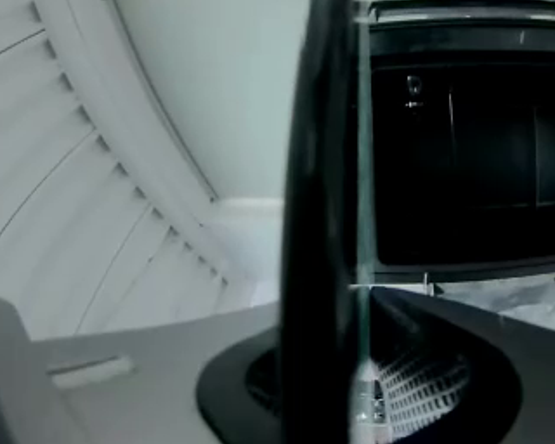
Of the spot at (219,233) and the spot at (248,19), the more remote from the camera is the spot at (219,233).
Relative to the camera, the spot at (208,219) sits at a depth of 2.36 m.
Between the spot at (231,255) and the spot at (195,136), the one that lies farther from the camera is the spot at (231,255).
